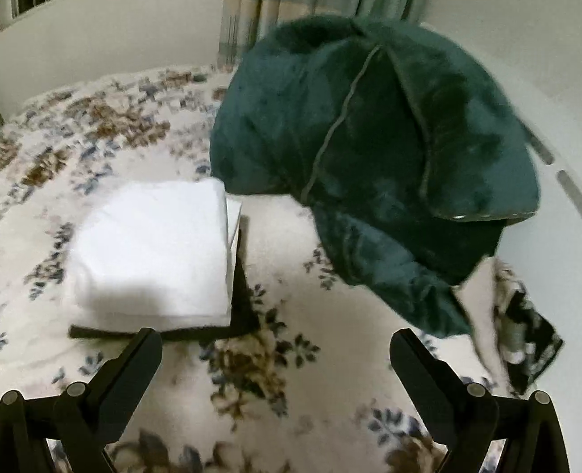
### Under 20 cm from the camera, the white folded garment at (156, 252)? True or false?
False

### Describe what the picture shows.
Two black gripper fingers reach over a pale floral bedspread where a white cloth and a large dark teal cloth are lying.

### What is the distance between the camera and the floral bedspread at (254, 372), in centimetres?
35.8 cm

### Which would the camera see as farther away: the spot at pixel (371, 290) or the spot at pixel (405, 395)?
The spot at pixel (371, 290)

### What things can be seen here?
A folded white cloth with something dark under it, a bunched dark teal cloth, a floral bedspread, part of a curtain and two black gripper fingers are in view.

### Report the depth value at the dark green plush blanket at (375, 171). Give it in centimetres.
50.0 cm

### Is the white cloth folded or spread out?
The white cloth is folded.

